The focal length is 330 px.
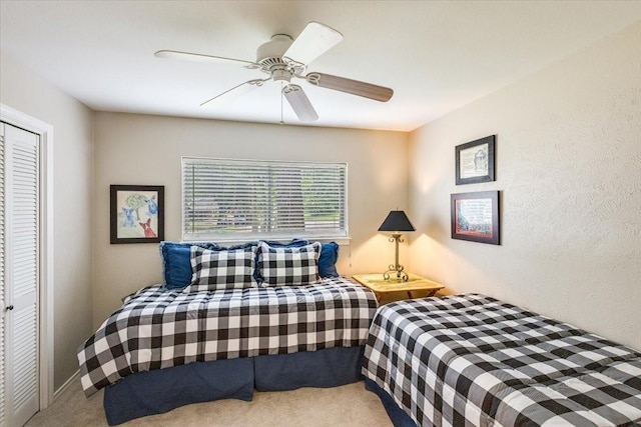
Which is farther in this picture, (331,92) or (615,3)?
(331,92)

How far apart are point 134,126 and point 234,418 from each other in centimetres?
278

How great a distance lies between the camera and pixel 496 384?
1.42 metres

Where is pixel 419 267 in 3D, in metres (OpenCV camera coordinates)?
(1.15, 0.63, 3.83)

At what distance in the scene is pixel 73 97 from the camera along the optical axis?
2.75m

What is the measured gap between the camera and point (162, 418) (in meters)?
2.20

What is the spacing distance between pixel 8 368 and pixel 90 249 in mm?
1289

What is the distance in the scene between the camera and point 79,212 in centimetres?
288

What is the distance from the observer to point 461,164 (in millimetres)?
3086

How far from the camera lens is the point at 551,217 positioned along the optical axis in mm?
2234

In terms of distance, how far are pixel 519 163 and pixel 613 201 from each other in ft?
2.33

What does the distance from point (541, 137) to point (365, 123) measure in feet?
5.79

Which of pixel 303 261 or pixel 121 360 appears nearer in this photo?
pixel 121 360

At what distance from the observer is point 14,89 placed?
2.03m

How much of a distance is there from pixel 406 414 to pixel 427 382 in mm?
366

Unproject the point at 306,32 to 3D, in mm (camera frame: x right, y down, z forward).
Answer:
(-55, -736, 1328)

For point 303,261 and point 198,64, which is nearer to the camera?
point 198,64

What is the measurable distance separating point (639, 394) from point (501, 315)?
98 centimetres

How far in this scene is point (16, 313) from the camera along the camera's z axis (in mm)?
2094

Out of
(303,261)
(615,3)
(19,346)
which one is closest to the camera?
(615,3)

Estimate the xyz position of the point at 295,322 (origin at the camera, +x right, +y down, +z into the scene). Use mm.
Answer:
(-188, 835, 2502)

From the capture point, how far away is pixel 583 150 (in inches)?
79.6

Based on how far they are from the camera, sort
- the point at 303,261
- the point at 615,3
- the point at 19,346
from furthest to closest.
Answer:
1. the point at 303,261
2. the point at 19,346
3. the point at 615,3
